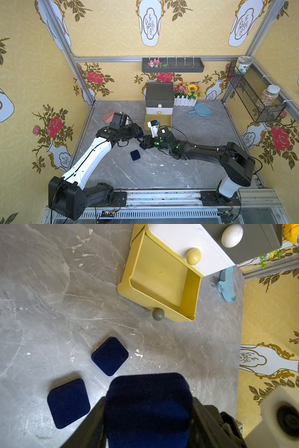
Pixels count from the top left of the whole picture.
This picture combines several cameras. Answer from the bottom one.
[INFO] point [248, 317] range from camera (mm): 717
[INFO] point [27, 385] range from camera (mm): 199
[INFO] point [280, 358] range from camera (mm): 601
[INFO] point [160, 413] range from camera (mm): 88
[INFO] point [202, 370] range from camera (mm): 475
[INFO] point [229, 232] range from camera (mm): 203
